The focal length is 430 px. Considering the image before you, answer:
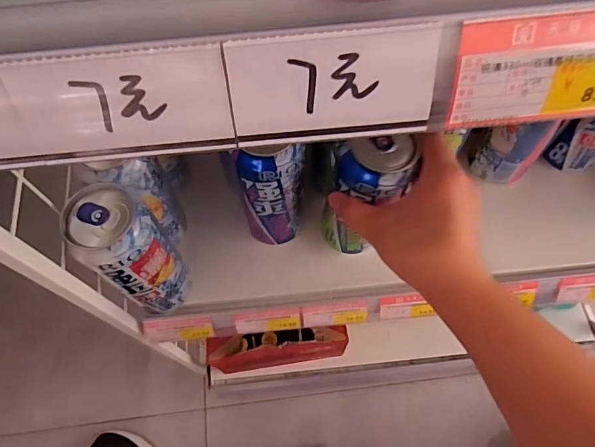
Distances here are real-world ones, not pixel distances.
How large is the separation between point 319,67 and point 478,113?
0.062 meters

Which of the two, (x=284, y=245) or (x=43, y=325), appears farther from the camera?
(x=43, y=325)

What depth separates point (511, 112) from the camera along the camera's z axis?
0.160 m

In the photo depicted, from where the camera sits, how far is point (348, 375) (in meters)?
0.893

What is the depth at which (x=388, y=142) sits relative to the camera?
0.334 m

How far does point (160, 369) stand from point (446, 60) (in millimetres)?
1052

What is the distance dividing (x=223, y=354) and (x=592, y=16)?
0.624 metres

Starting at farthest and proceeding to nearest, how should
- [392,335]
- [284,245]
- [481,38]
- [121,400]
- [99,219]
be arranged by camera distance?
[121,400] > [392,335] > [284,245] > [99,219] > [481,38]

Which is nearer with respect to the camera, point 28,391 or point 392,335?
point 392,335

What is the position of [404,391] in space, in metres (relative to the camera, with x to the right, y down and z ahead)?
(0.213, 0.336, 0.868)

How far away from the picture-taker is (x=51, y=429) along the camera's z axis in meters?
0.897

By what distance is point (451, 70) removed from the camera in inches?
5.81

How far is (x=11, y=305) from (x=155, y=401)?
0.385 meters

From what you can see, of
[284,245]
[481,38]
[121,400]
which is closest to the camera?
[481,38]

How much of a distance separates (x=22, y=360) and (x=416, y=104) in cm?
99.4

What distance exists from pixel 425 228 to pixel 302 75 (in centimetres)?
20.1

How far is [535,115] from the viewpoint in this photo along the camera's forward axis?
0.531 feet

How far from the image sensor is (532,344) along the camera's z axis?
0.915 feet

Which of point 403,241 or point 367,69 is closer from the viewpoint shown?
point 367,69

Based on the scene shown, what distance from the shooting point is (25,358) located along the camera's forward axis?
87.6cm

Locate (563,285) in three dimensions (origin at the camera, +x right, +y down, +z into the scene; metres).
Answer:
(0.286, 0.066, 0.468)

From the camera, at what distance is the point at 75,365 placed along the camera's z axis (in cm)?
93.6

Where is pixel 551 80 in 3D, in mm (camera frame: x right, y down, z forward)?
(89, -50, 152)
